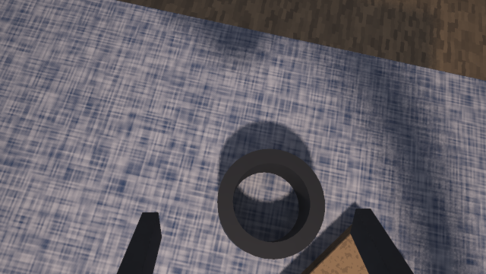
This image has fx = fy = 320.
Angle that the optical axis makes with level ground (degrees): 72
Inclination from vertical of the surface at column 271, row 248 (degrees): 90
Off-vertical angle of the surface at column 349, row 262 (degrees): 90
